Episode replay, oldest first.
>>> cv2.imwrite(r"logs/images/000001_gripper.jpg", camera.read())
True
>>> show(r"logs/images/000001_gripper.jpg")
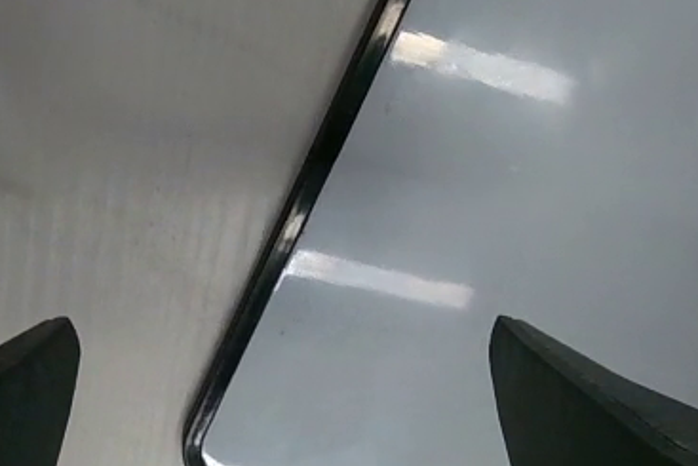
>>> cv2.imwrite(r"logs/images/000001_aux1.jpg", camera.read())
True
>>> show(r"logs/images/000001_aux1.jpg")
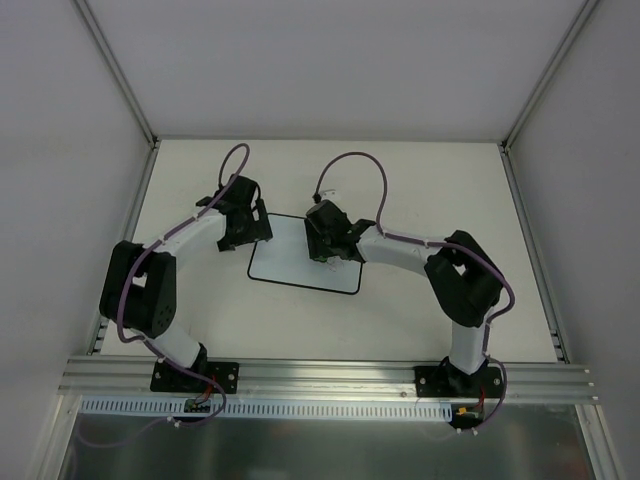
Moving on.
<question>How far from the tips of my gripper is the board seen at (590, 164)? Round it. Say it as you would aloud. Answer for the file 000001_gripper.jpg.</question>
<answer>nine centimetres</answer>
